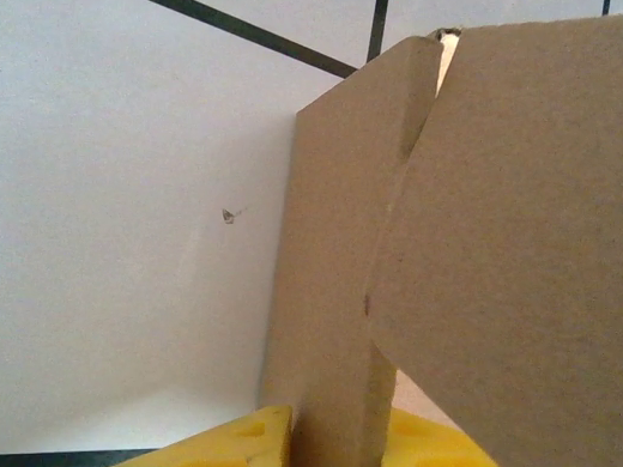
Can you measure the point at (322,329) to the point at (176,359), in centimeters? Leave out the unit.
4.3
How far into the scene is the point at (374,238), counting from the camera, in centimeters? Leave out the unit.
6.7
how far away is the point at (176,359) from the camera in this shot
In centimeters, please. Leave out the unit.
10.6
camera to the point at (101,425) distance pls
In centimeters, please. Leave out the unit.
9.9
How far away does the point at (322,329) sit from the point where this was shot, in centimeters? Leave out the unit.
8.1
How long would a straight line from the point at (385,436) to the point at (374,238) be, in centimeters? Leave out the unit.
2.8
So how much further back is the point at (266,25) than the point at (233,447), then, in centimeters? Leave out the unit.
4.5
